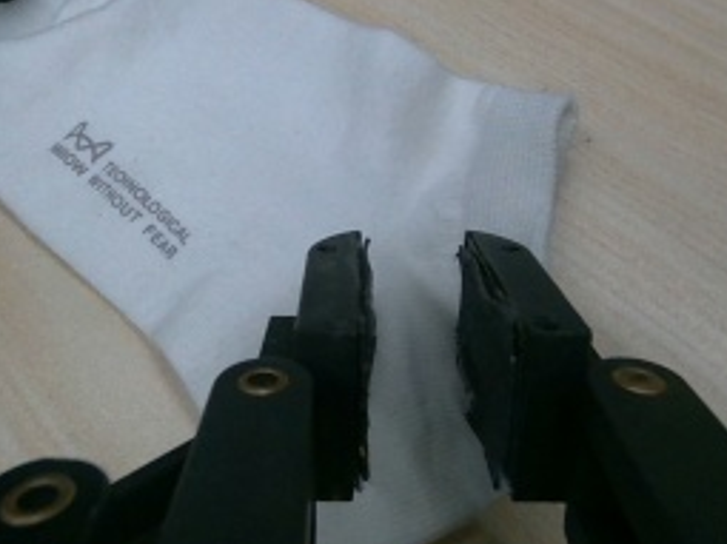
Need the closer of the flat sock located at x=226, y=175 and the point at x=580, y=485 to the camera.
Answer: The point at x=580, y=485
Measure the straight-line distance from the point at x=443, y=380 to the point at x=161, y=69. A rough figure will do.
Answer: 4 inches
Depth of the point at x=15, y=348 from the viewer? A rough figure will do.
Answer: 5 inches
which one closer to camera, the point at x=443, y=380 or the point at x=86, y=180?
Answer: The point at x=443, y=380
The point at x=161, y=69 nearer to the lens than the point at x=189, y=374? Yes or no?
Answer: No
